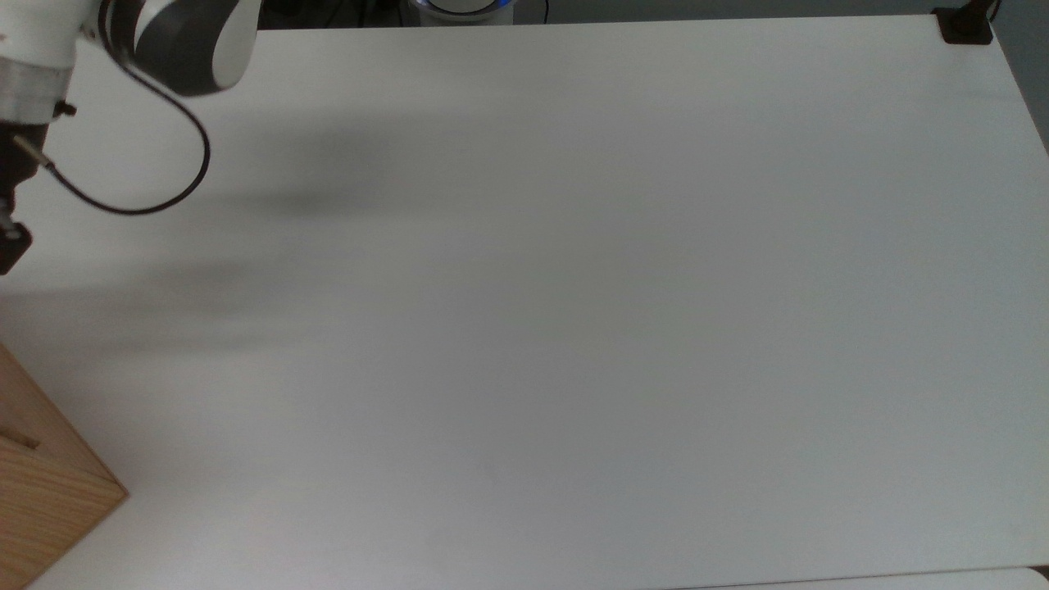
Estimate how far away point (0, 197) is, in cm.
56.6
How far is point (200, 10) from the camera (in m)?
0.560
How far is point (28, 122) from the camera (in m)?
0.558
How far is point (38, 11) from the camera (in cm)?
50.7
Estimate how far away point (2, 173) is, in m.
0.556
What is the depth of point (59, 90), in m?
0.554
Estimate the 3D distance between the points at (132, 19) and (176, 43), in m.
0.039
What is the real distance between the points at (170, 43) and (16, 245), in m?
0.198
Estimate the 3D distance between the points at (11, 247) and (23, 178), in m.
0.056
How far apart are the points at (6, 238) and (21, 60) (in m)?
0.137
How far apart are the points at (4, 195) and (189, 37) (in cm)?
18.9
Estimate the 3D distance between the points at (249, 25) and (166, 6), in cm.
6.3
